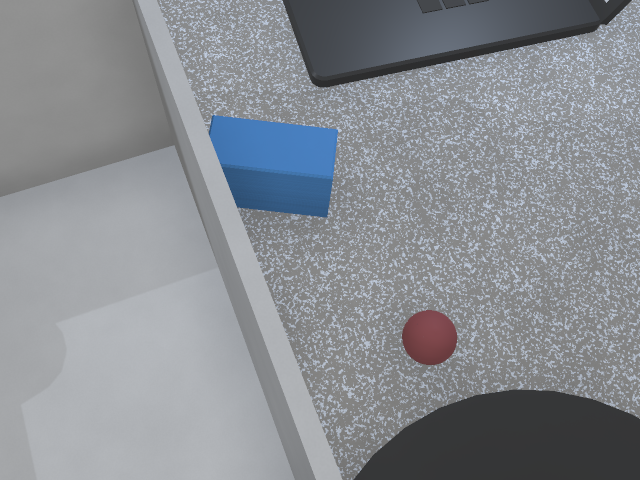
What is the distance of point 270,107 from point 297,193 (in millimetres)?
91

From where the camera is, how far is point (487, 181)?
428mm

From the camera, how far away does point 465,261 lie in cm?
40.3

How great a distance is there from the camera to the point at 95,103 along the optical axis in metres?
0.358

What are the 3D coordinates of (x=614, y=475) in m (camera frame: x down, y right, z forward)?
(0.130, 0.162, 0.345)

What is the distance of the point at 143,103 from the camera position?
1.227 ft

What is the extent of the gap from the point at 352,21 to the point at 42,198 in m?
0.250

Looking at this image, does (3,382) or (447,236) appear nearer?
(3,382)

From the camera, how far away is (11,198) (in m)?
0.400

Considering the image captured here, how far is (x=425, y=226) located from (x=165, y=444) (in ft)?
0.680

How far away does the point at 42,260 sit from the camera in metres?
0.385

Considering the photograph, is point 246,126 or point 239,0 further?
point 239,0

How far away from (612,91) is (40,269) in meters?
0.417

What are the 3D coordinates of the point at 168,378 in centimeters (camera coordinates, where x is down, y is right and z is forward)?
(8.0, -8.7, 36.0)

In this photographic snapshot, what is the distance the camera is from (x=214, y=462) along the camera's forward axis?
0.343 meters

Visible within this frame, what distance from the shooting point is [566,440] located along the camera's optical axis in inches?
13.77

